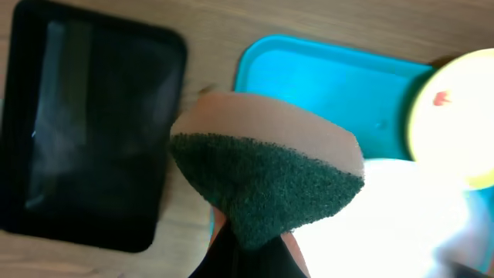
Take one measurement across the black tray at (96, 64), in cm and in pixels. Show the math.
Real size ≈ 27.4 cm
Edge pixels: (66, 240), (103, 15)
Apparent size = √((103 - 66)² + (240 - 15)²) = 228 px
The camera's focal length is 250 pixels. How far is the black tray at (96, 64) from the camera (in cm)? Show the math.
Distance = focal length · real size / apparent size = 250 · 27.4 / 228 = 30.0 cm
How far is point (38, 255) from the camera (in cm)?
33.9
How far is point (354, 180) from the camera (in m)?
0.065
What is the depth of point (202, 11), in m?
0.313
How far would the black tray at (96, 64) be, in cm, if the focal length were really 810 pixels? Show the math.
Distance = focal length · real size / apparent size = 810 · 27.4 / 228 = 97.3 cm
